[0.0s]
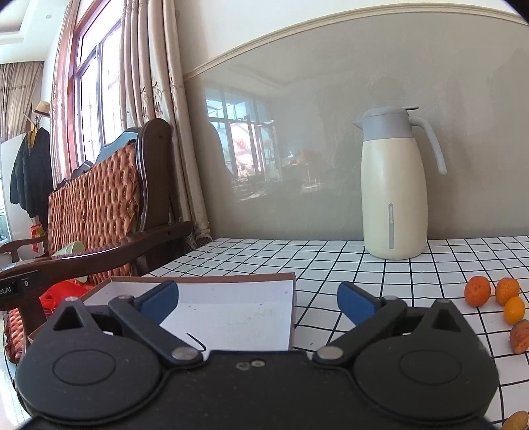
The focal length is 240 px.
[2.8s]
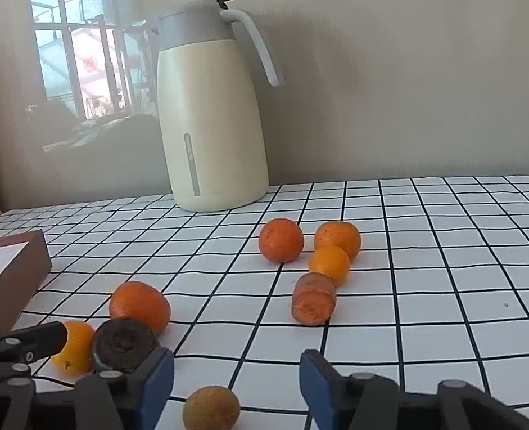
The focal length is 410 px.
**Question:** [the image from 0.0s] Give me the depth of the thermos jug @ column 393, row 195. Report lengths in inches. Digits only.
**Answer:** 14.5

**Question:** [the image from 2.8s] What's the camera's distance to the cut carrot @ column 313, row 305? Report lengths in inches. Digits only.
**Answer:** 10.2

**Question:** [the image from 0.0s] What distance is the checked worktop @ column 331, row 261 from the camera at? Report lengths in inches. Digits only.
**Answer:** 17.4

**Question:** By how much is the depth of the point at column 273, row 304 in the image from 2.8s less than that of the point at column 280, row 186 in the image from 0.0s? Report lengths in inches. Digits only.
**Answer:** 13.2

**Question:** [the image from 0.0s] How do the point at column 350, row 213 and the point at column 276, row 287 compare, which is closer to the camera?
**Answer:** point at column 276, row 287

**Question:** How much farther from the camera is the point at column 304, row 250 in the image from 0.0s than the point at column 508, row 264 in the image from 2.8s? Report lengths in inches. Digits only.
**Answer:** 8.7

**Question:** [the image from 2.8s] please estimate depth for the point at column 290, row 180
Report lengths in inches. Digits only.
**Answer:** 25.0

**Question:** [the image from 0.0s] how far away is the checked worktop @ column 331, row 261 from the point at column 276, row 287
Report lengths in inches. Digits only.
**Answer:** 6.4

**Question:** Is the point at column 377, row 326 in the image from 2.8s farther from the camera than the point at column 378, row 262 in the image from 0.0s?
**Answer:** No.

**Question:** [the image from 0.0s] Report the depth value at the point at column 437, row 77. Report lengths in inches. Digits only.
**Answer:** 14.1

